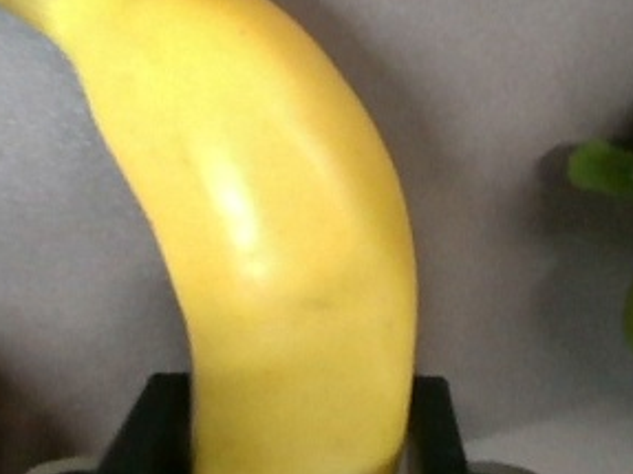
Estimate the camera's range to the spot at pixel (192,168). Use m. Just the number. 0.127
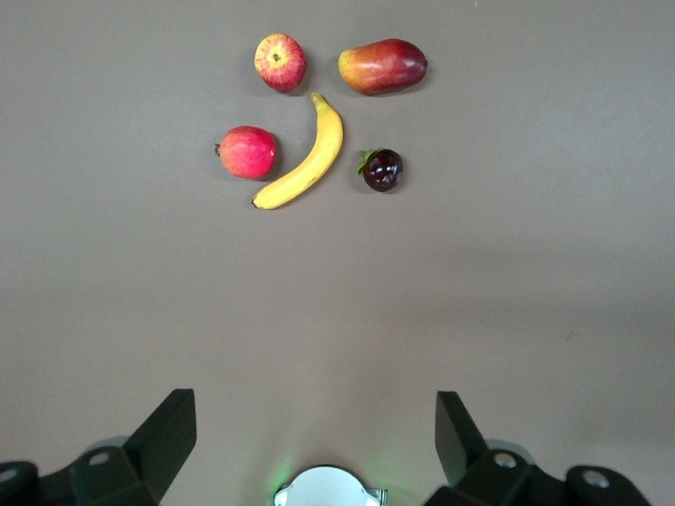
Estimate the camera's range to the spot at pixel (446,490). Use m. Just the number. 0.086
